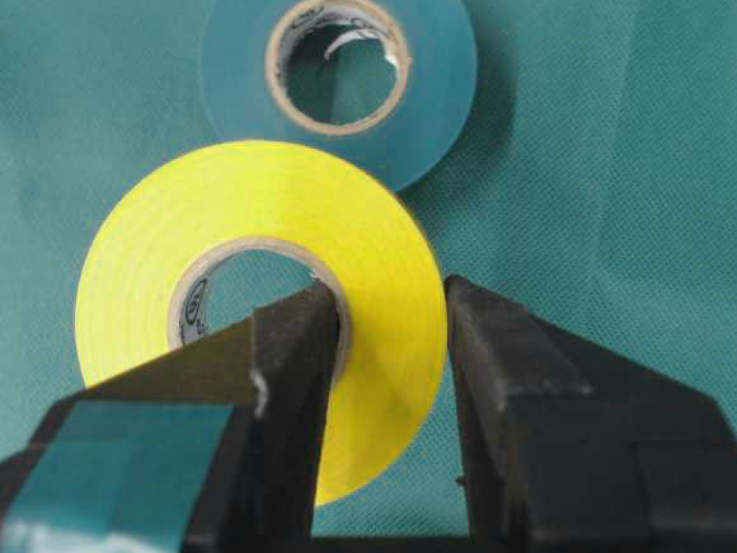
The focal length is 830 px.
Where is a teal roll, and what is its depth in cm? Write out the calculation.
Position in the image: (397, 0)
Endpoints: (201, 72), (475, 72)
Apparent span = 475 - 201 = 274 px
True span: about 7.2 cm
Depth = focal length * true span / apparent span = 830 * 7.2 / 274 = 21.8 cm
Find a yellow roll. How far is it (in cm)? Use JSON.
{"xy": [224, 200], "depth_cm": 14.0}
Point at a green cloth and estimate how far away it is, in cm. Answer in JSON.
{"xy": [623, 187], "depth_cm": 23.1}
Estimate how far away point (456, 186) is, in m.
0.230
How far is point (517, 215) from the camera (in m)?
0.231
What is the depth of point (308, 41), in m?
0.229
